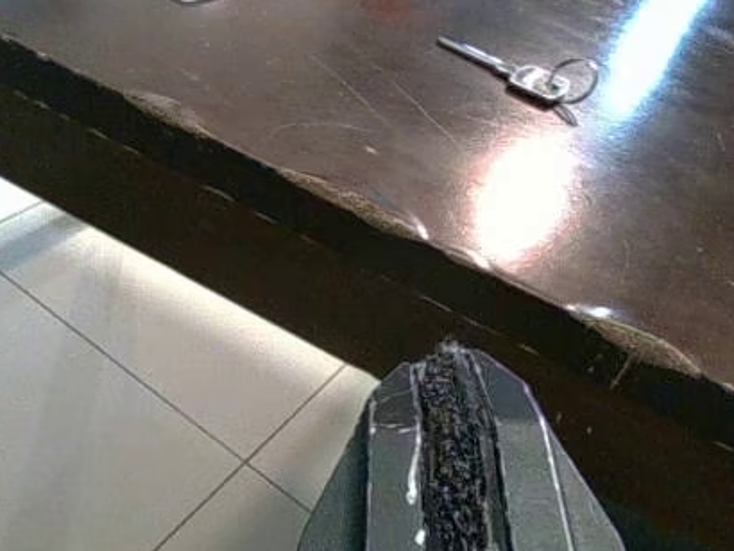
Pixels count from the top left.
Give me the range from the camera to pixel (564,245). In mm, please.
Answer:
199 mm
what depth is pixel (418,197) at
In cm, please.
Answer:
19.9 cm
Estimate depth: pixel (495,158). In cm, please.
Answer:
22.6 cm
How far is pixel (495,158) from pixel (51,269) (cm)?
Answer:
99.8 cm
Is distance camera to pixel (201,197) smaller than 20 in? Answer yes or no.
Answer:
Yes
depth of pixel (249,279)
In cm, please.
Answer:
22.4 cm
